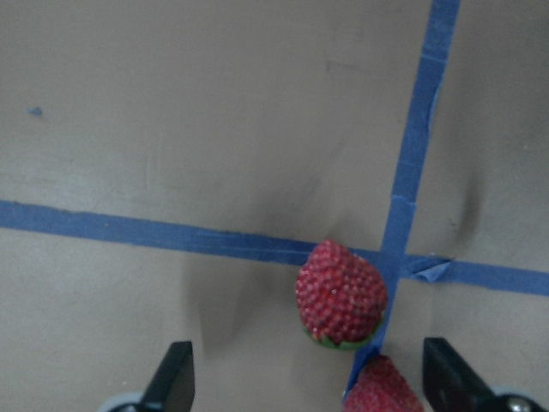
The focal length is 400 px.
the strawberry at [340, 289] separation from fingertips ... 0.05 metres
